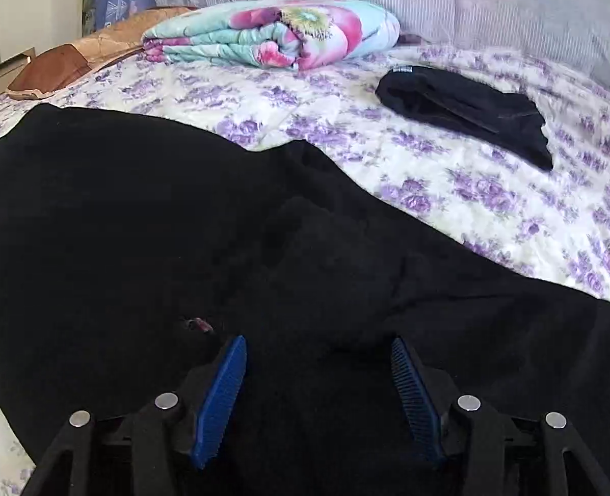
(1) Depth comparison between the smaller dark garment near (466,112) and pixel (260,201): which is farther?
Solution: It would be the smaller dark garment near (466,112).
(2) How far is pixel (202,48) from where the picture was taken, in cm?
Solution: Depth: 46.5 cm.
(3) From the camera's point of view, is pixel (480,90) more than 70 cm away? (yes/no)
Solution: No
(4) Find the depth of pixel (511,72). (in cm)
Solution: Close to 46.8 cm.
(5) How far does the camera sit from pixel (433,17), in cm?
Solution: The camera is 56.1 cm from pixel (433,17).
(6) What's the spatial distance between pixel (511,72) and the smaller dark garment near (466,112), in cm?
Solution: It's about 33.1 cm.
